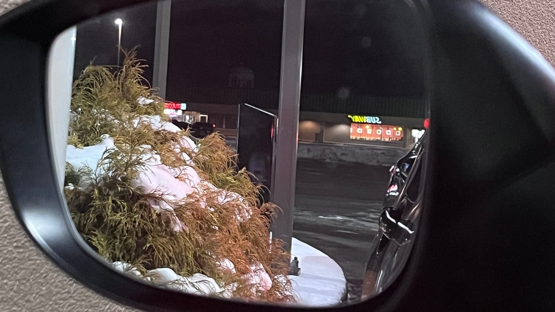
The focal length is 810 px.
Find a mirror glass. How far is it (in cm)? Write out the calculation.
Pixel: (246, 140)
Edge pixels: (52, 132), (425, 143)
Apparent size = √((425 - 52)² + (143 - 132)²) = 373 px
Actual size ≈ 17.5 cm
Distance = focal length · actual size / apparent size = 810 · 17.5 / 373 = 38.0 cm
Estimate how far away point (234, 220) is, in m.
0.416
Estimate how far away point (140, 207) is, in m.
0.388
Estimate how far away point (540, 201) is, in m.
0.239
